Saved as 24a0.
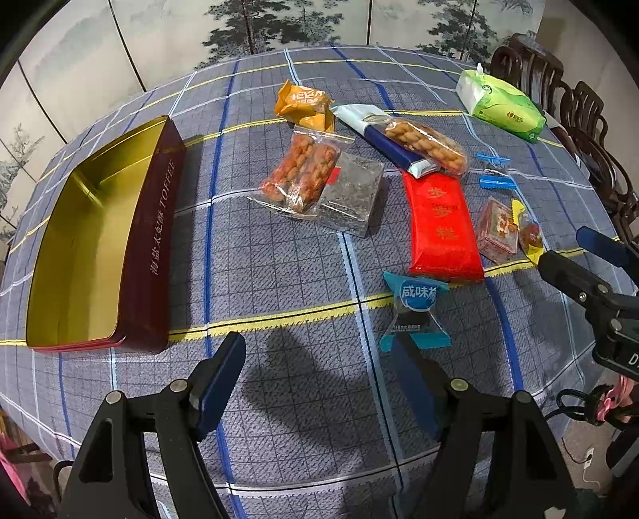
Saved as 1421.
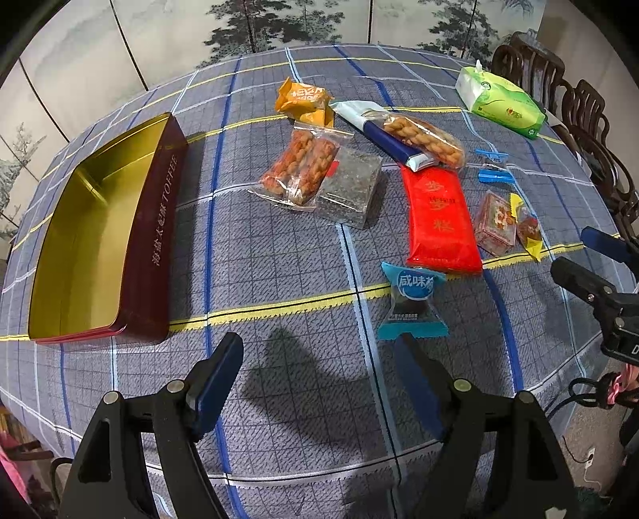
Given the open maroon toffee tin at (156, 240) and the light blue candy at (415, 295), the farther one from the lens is the open maroon toffee tin.
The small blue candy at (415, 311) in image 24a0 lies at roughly 12.8 centimeters from the camera.
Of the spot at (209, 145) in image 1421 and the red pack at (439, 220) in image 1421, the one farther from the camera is the spot at (209, 145) in image 1421.
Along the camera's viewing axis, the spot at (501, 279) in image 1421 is 15.6 centimeters out.
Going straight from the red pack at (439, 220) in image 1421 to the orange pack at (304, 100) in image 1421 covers 18.2 centimeters.
